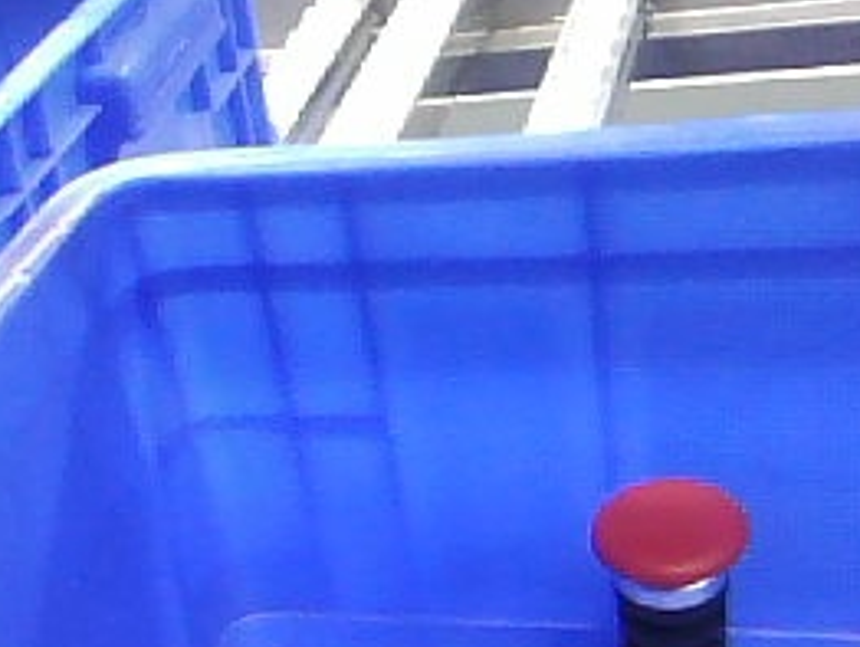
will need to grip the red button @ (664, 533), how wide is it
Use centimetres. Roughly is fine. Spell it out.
Four centimetres.
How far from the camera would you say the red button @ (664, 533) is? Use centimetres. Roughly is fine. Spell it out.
Forty-two centimetres.
